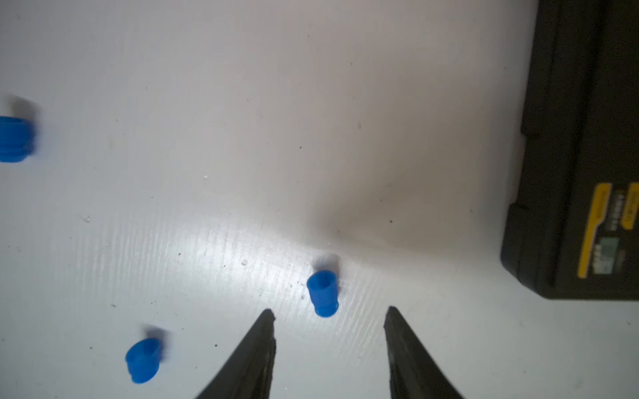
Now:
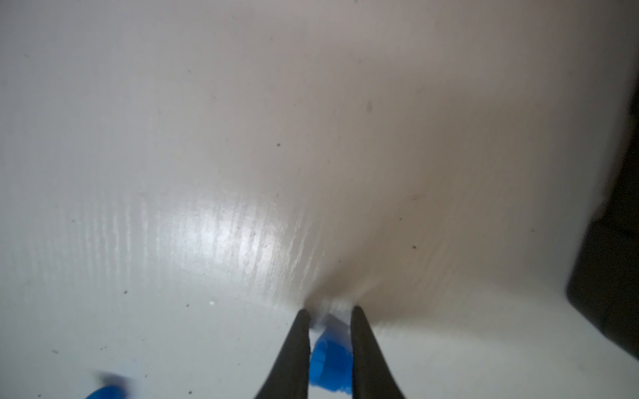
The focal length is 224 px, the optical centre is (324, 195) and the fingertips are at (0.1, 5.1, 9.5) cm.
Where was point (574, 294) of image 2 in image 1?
[503, 256]
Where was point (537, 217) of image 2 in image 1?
[472, 201]
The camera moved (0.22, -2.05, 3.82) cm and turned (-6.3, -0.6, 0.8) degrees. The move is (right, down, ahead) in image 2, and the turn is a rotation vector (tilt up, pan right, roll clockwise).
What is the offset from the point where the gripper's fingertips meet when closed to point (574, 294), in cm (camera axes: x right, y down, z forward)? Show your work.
In image 1: (503, 256)
Lens distortion: small
With the camera's turn undone = (503, 256) rotated by (6.3, 0.6, -0.8) degrees = (503, 228)
Disparity in x = 503 - 574 = -71 px
Pixels from centre = 503 - 324 = 179 px
Depth = (focal length × move right - pixels from centre × move ahead) / disparity = (224 × 0.22 - 179 × 3.82) / (-71) = (49.28 - 683.78) / (-71) = -634.5 / (-71) = 8.9 cm
Right of the camera ≈ 10.0 cm
Down from the camera ≈ 3.7 cm
Offset = (right, down, depth) - fingertips = (10.0, 3.7, 8.9) - (0.1, 5.1, 9.5) = (9.9, -1.4, -0.6) cm
Would closing now pinch that exact spot? no
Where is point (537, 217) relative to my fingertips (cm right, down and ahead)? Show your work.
In image 1: (472, 201)
Lens distortion: small
With the camera's turn undone = (472, 201) rotated by (6.3, 0.6, -0.8) degrees = (476, 174)
Disparity in x = 476 - 537 = -61 px
Pixels from centre = 476 - 324 = 152 px
Depth = (focal length × move right - pixels from centre × move ahead) / disparity = (224 × 0.22 - 152 × 3.82) / (-61) = (49.28 - 580.64) / (-61) = -531.36 / (-61) = 8.7 cm
Right of the camera = (x - centre x) × depth / focal length = (537 - 324) × 8.7 / 224 = 8.3 cm
Down from the camera = (y - centre y) × depth / focal length = (217 - 195) × 8.7 / 224 = 0.9 cm
Offset = (right, down, depth) - fingertips = (8.3, 0.9, 8.7) - (0.1, 5.1, 9.5) = (8.2, -4.2, -0.8) cm
Would closing now pinch that exact spot? no
